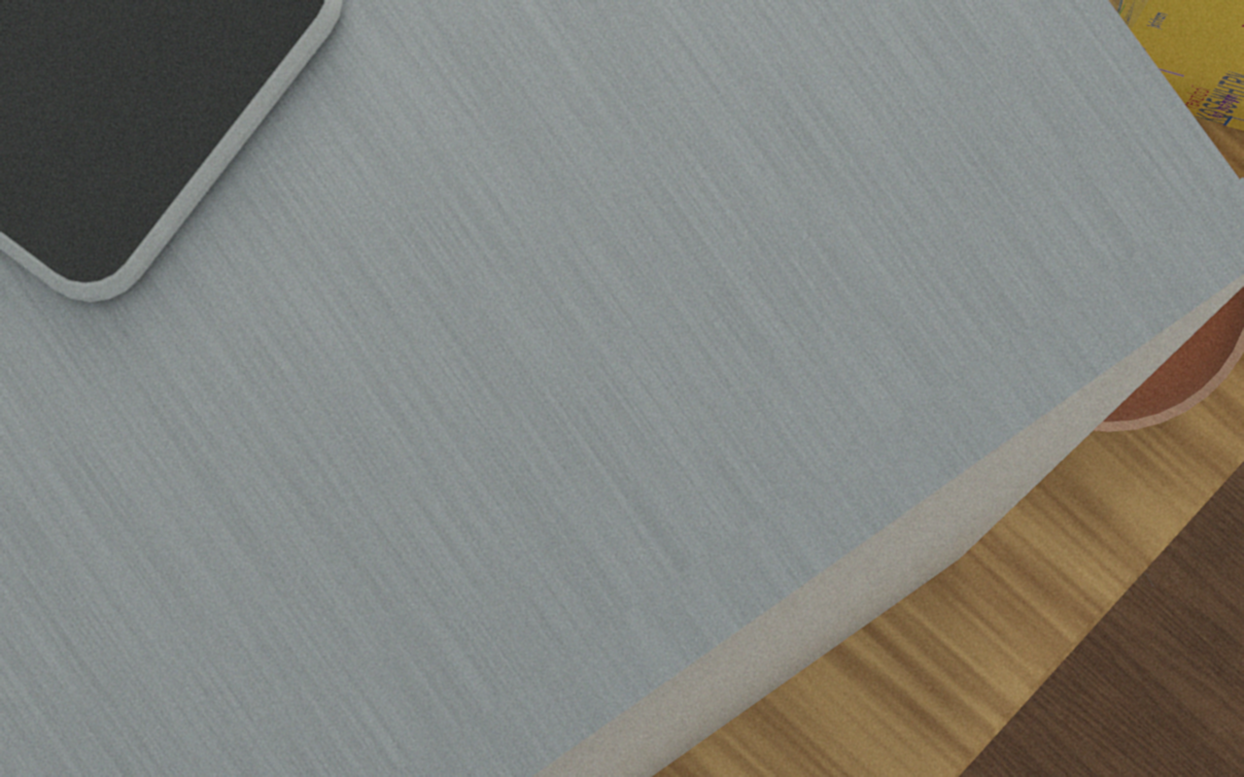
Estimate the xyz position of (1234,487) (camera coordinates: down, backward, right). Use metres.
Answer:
(0.051, -2.108, 0.318)

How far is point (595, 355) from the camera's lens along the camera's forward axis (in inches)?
25.52

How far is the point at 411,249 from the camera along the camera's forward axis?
2.134ft

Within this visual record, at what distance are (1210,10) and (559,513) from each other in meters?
0.58

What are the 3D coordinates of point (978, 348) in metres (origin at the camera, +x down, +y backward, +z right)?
(-0.006, -0.648, 0.057)

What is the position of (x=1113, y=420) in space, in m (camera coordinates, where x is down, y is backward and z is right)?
(0.010, -1.281, 0.155)

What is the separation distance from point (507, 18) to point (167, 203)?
0.06m

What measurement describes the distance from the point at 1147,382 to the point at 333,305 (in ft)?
2.25

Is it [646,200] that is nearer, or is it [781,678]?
[646,200]

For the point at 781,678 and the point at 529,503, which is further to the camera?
the point at 781,678

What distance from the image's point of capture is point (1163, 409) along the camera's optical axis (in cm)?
127.9

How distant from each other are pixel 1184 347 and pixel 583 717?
69.1 cm

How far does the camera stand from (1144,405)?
1.29 meters

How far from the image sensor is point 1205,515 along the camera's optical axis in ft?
6.91

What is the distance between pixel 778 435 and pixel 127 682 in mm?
110

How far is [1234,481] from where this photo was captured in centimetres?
210.8

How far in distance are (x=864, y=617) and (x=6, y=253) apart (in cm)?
56.3

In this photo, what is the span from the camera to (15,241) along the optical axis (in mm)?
642

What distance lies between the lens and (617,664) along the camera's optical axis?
0.64 meters

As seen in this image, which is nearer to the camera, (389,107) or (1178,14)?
(389,107)

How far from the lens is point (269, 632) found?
643 millimetres
